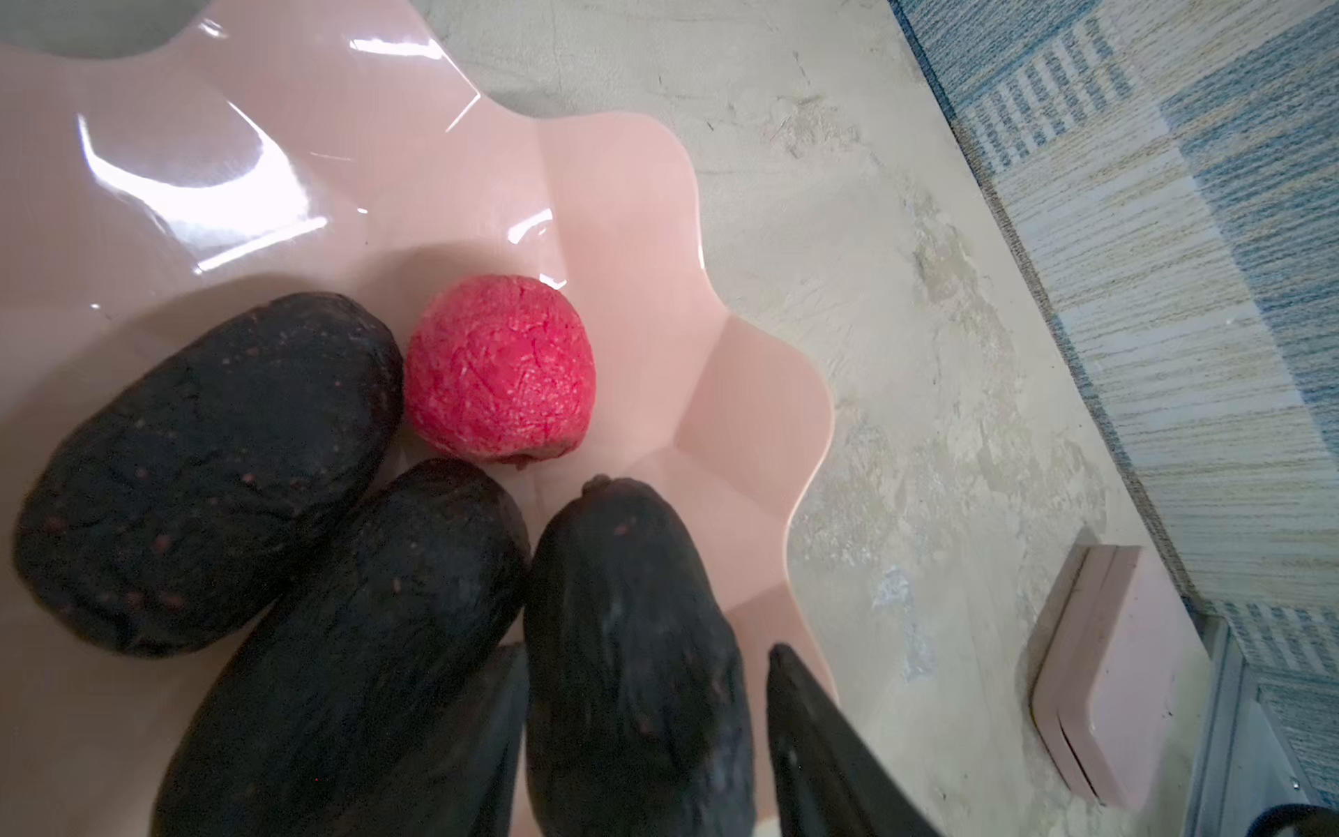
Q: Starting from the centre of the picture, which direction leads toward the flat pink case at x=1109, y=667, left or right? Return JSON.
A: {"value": "right"}
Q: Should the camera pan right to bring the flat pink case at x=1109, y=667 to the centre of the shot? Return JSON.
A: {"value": "yes"}
